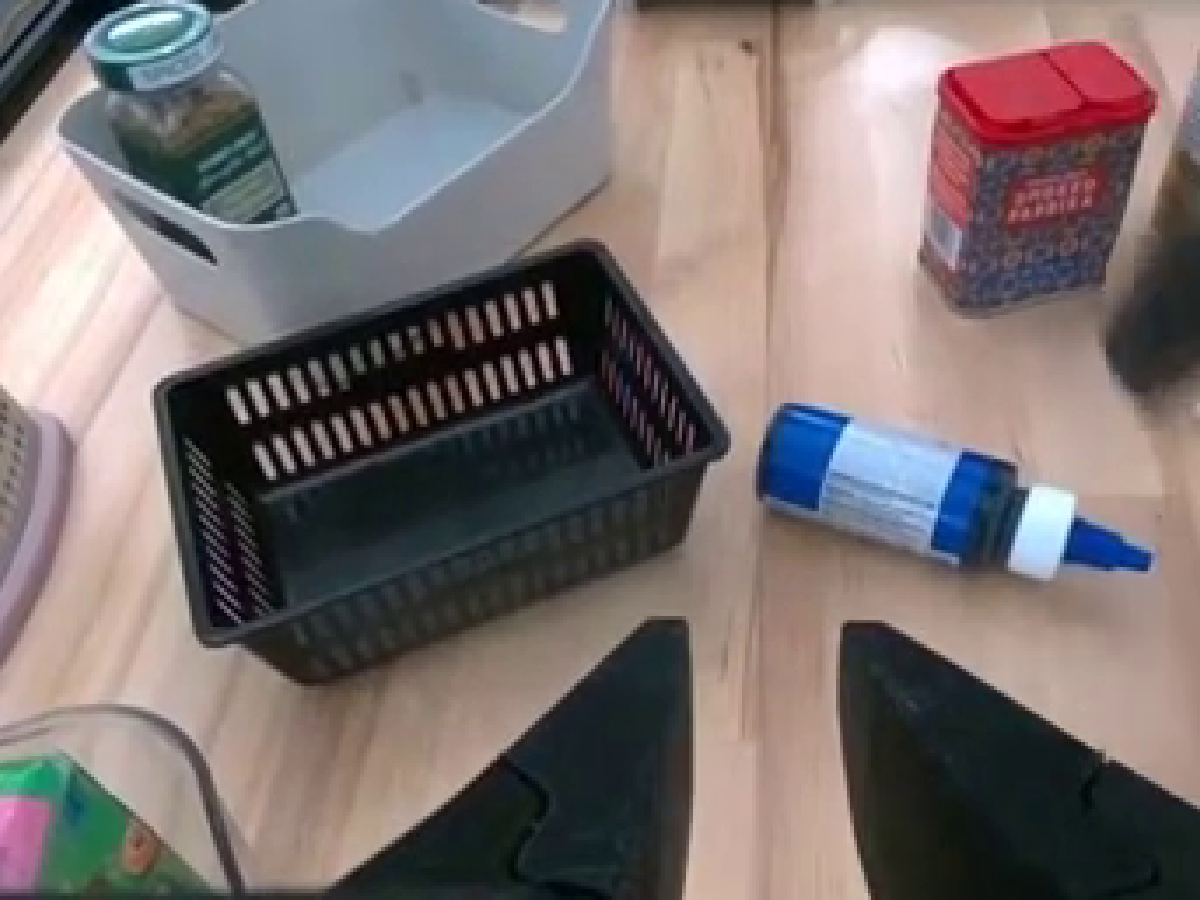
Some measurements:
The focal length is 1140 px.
- After spinning the image a half circle, would the green-lidded jar lie left or right of centre?
- right
- To shift a digital zoom from framing the green-lidded jar to framing the blue-white bottle at pixel column 921, row 492, which horizontal direction must the view pan in the image, left or right?
- right
- With y measured downward from the top of the image, whose center has the higher y number, the green-lidded jar or the blue-white bottle at pixel column 921, row 492?
- the blue-white bottle
- If the photo were rotated 360 degrees, which side would the blue-white bottle at pixel column 921, row 492 end up on, right or left?
- right
